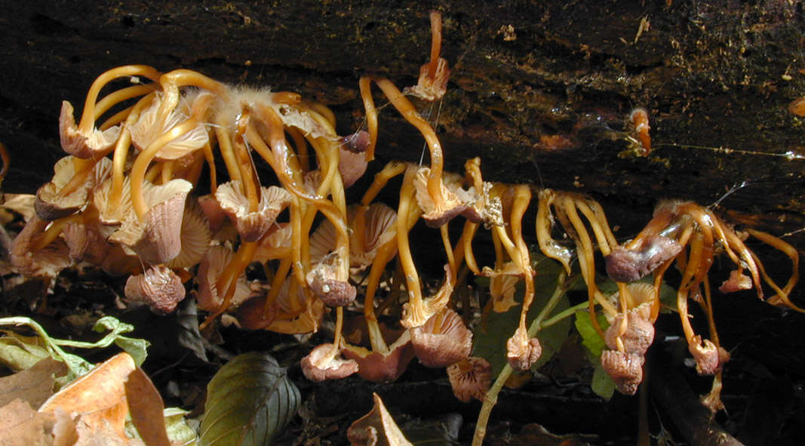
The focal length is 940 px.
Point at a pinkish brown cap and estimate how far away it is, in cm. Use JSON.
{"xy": [157, 224], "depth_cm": 27.9}
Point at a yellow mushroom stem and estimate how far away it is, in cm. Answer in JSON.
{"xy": [293, 189], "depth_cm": 30.2}
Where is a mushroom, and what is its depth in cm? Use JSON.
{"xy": [86, 128], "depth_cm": 28.6}
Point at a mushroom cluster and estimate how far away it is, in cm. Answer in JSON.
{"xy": [344, 238], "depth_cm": 30.7}
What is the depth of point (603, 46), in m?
0.288
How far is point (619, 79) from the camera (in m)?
0.293
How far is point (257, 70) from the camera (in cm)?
30.5
